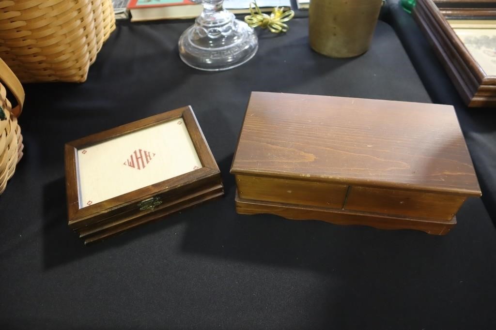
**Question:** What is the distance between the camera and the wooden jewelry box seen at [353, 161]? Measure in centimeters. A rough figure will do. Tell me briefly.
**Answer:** The z-distance from the camera to the wooden jewelry box seen at [353, 161] is 62cm.

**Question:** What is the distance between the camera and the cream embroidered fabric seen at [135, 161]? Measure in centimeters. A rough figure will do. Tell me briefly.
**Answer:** The z-distance from the camera to the cream embroidered fabric seen at [135, 161] is 69cm.

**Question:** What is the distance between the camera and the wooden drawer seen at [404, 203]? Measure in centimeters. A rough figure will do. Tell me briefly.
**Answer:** The z-distance from the camera to the wooden drawer seen at [404, 203] is 63cm.

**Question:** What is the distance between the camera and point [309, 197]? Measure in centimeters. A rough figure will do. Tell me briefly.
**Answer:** The z-distance from the camera to point [309, 197] is 66cm.

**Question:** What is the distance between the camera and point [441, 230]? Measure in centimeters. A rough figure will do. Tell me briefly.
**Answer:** The z-distance from the camera to point [441, 230] is 66cm.

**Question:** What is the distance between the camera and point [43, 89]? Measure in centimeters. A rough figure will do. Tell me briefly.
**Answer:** The z-distance from the camera to point [43, 89] is 88cm.

